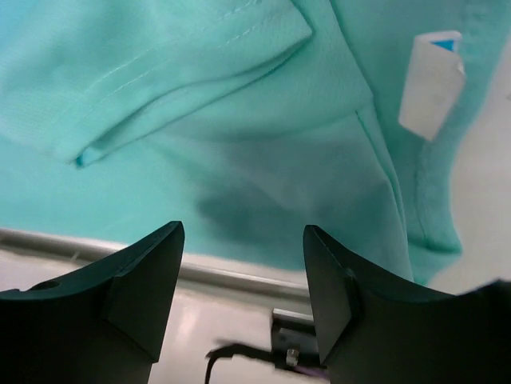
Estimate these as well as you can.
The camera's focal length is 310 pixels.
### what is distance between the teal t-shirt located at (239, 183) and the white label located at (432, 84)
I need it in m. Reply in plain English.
distance from the teal t-shirt to the white label is roughly 0.095 metres

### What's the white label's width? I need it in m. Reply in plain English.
The width of the white label is 0.018 metres.

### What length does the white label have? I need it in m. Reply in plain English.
The real-world length of the white label comes to approximately 0.035 metres.

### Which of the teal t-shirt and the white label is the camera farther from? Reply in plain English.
Of the teal t-shirt and the white label, the more distant from the viewpoint is the teal t-shirt.

